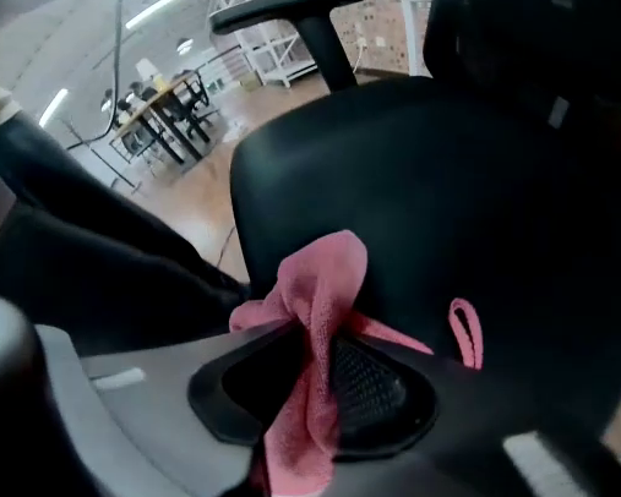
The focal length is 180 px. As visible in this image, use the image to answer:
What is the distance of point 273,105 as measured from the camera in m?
1.655

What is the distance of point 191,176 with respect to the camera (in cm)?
146.3

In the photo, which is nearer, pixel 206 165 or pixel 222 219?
pixel 222 219

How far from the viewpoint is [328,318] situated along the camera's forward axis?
0.105 meters

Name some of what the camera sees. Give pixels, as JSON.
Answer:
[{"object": "cloth", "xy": [326, 273]}]

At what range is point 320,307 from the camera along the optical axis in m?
0.107

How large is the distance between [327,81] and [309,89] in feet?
6.444

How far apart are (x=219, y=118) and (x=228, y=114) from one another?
0.156 metres

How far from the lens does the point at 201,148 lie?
1.711m

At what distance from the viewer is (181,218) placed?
1.217m

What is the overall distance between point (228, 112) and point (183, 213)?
6.136 feet

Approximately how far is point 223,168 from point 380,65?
173.4 centimetres

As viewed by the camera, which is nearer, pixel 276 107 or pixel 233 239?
pixel 233 239

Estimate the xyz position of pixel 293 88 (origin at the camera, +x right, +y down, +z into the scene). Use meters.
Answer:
(-0.229, -1.926, 1.769)

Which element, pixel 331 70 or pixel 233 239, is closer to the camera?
pixel 331 70

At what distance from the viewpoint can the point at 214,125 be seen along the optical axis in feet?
6.488

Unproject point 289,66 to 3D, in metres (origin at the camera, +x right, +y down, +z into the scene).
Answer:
(-0.319, -2.491, 1.855)

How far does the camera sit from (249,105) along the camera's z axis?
1.925 metres
